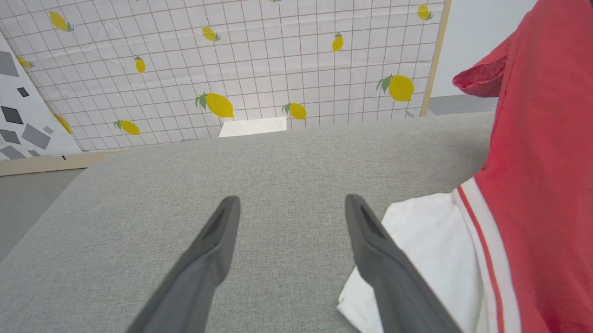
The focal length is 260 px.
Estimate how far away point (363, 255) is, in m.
0.084
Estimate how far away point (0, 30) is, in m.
0.716
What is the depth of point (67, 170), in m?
1.075
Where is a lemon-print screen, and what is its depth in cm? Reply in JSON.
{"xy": [261, 53], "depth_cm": 77.3}
